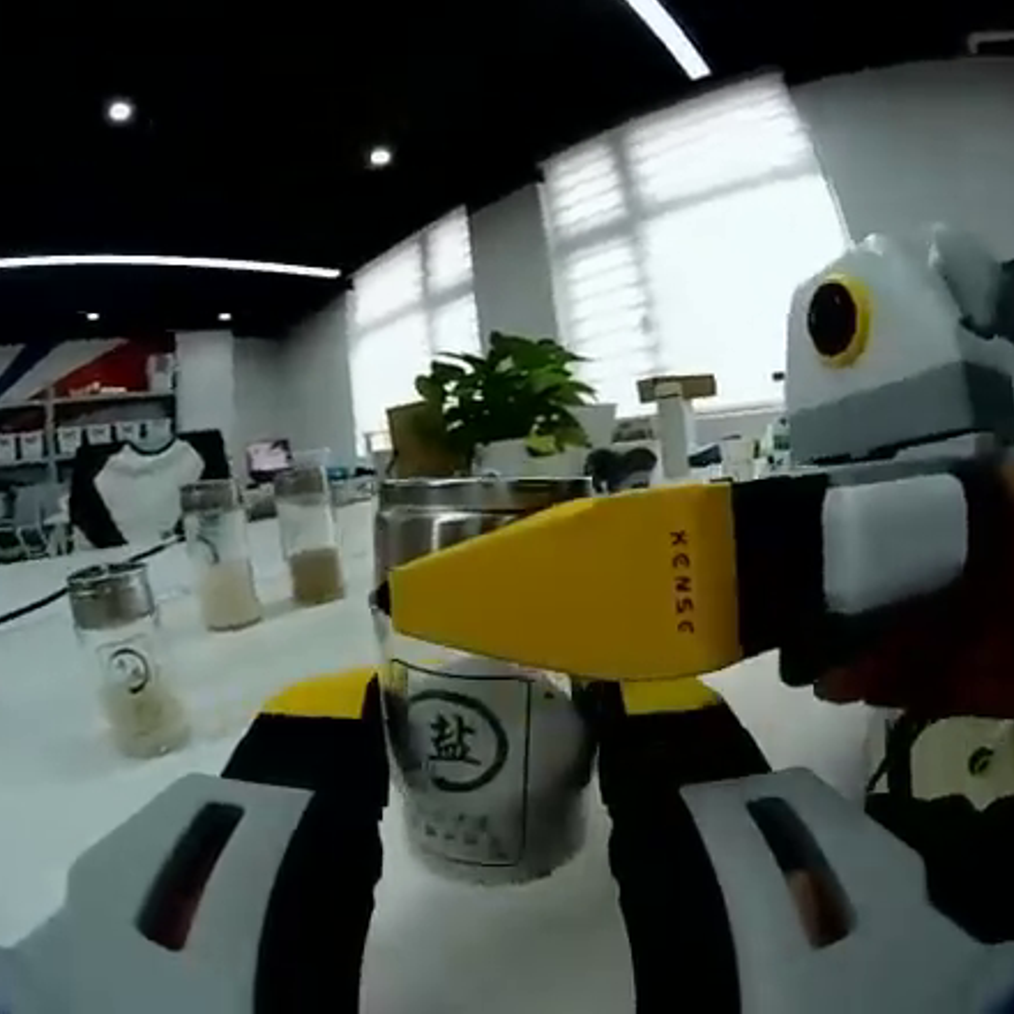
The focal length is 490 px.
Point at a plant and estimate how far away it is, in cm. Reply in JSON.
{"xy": [519, 390], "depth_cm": 95.6}
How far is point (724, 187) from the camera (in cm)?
203.7
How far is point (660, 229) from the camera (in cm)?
231.8
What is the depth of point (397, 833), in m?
0.125
